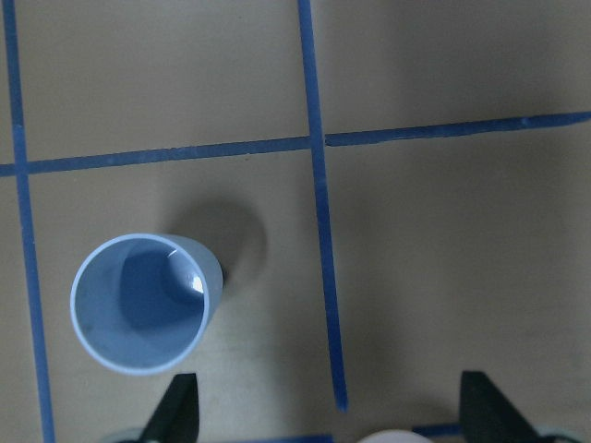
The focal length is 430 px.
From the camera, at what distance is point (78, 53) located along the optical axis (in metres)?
0.338

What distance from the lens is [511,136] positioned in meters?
0.337

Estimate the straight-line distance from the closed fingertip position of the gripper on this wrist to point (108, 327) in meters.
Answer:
0.170

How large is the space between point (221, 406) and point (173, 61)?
279 millimetres

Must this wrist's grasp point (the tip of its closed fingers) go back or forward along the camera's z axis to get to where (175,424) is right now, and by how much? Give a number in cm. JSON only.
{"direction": "back", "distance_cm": 4.2}

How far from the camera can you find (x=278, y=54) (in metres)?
0.336

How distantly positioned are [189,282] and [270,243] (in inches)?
2.81

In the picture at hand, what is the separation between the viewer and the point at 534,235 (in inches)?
13.36

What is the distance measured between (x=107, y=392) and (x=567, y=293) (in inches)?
14.94

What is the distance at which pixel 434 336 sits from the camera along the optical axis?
34.2cm

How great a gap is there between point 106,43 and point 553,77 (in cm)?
35.4

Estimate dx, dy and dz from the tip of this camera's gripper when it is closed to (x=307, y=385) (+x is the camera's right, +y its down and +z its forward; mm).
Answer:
(-6, 74, 184)

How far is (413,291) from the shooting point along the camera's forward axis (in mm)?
341

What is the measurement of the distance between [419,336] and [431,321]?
15 millimetres

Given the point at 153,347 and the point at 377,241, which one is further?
the point at 377,241

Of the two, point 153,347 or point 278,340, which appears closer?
point 153,347

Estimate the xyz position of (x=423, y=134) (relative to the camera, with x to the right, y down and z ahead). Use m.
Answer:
(0.098, -0.068, 0.337)

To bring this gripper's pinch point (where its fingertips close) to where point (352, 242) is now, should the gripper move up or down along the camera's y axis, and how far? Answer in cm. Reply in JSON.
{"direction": "up", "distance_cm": 4.1}

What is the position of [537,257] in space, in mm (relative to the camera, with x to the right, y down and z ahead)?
(190, 29, 340)

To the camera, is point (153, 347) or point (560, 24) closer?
point (153, 347)

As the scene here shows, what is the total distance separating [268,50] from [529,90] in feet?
0.683

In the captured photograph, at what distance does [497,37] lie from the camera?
33.5cm

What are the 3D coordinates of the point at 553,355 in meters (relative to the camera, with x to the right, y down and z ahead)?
(0.204, 0.109, 0.342)

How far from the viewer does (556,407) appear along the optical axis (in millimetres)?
343

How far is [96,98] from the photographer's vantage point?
0.338 m
